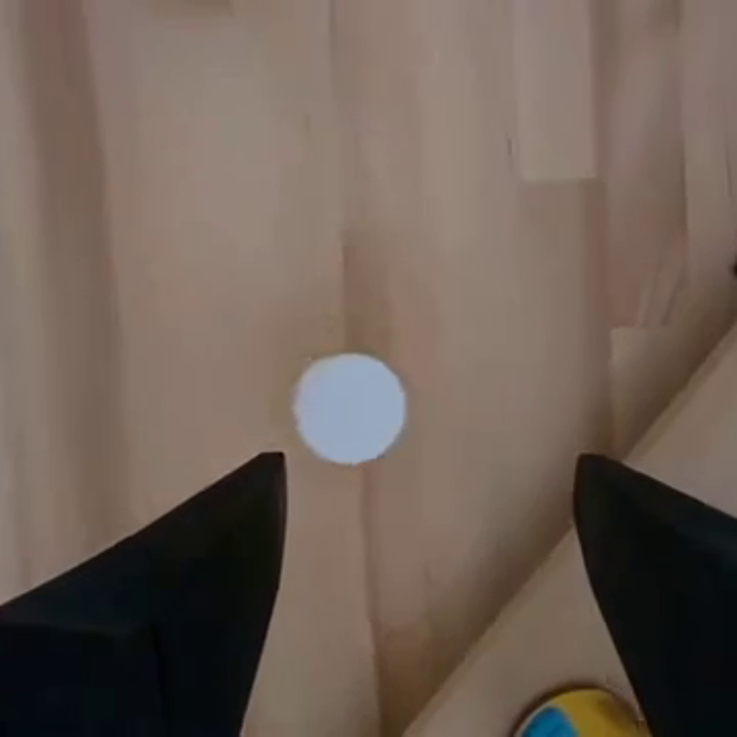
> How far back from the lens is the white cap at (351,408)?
10.5 inches
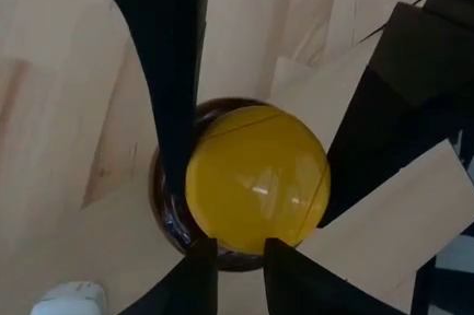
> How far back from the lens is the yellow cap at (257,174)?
4.1 inches
